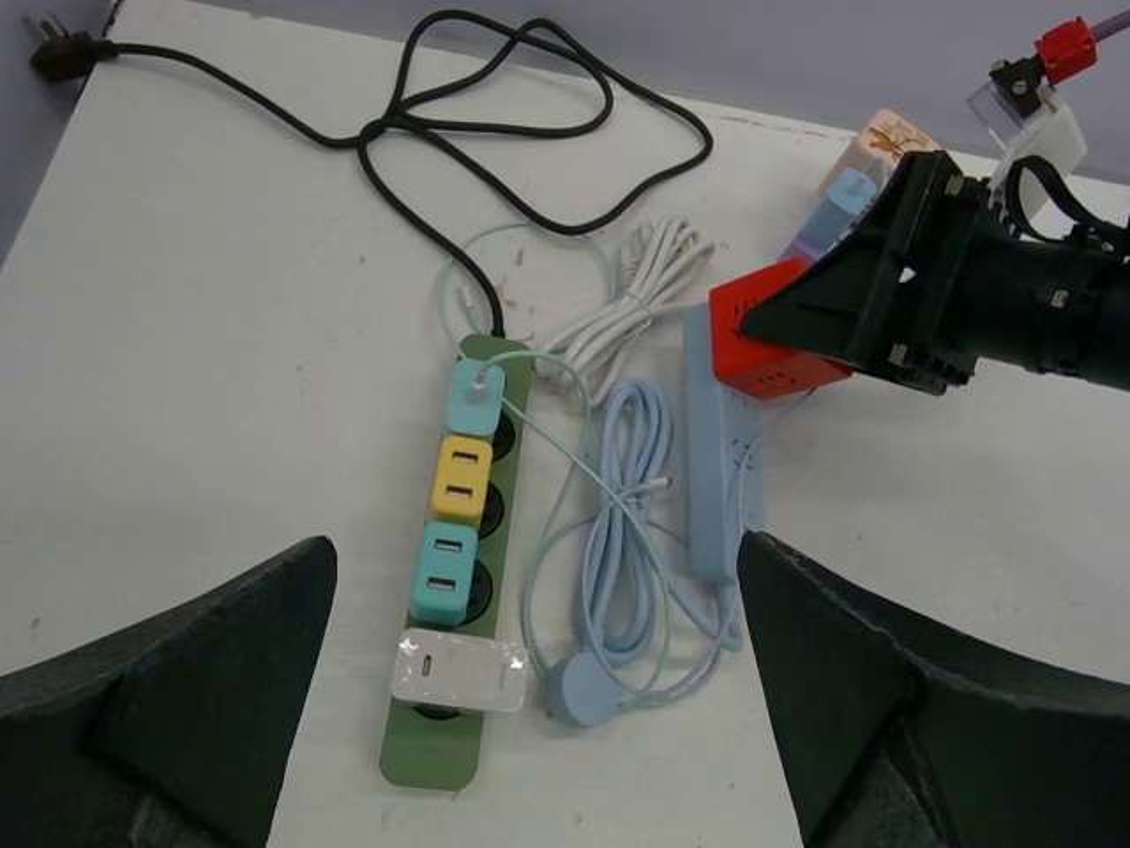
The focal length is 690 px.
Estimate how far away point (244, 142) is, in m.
0.480
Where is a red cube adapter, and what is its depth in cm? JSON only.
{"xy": [763, 370], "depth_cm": 38.6}
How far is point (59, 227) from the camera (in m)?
0.425
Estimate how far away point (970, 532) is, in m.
0.469
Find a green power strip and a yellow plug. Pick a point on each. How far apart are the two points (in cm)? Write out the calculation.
Green power strip: pixel (426, 751), depth ≈ 32.1 cm
Yellow plug: pixel (465, 458), depth ≈ 33.7 cm
Offset across the image ≈ 13.8 cm
Depth offset = 33.7 - 32.1 = 1.6 cm
Straight-line distance = √(offset across the image² + depth offset²) = √(13.8² + 1.6²) = 13.9 cm
